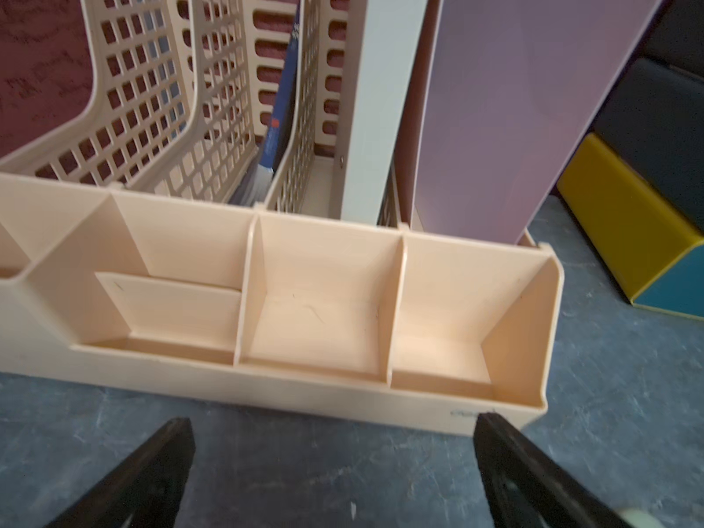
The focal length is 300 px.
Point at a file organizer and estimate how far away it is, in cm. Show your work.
Location: (107, 287)
Edges: (216, 400), (243, 208)
Apparent span = sqrt((243 - 216)**2 + (400 - 208)**2) = 194 px
Real span ~ 10.4 cm
Depth = focal length * real span / apparent span = 300 * 10.4 / 194 = 16.1 cm
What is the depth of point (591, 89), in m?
0.13
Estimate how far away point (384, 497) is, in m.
0.16
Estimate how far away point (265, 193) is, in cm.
19.0
